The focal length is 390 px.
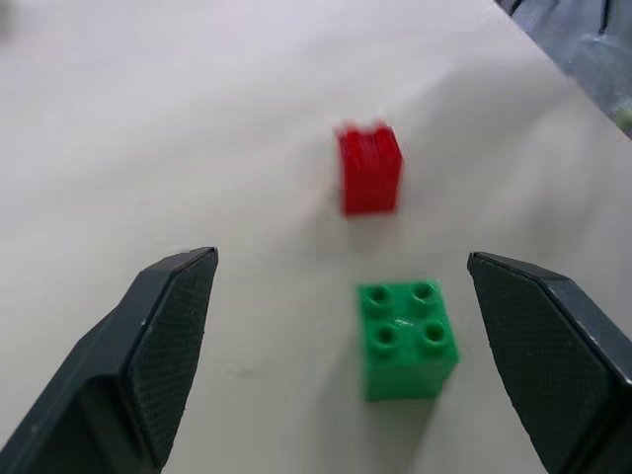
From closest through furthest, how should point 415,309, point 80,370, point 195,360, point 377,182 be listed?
point 80,370
point 195,360
point 415,309
point 377,182

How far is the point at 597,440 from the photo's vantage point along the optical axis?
60mm

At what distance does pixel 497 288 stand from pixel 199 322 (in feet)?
0.23

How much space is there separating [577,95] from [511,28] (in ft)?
0.39

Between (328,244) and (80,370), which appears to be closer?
(80,370)

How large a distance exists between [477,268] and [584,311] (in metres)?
0.04

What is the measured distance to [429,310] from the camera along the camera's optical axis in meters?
0.14

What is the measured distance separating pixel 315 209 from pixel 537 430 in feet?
0.57

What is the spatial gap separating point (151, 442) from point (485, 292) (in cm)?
8.0

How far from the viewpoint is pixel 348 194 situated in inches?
8.45

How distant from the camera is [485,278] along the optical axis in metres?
0.10

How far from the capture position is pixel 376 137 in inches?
8.36

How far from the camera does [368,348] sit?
137 millimetres

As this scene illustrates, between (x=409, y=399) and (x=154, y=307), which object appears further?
(x=409, y=399)

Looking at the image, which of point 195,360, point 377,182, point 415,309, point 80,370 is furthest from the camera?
point 377,182

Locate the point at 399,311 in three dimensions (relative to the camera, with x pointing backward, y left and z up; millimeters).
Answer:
(-143, -31, -27)

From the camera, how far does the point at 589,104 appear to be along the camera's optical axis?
28.0cm

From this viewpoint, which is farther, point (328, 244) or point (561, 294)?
point (328, 244)

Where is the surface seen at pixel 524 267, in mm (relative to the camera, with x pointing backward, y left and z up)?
(-86, -46, -6)

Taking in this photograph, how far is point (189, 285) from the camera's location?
0.267 ft

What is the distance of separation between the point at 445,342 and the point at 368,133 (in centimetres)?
12.8

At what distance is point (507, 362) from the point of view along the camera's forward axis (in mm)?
84

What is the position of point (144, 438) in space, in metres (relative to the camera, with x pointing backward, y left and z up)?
(-0.062, 0.028, -0.033)
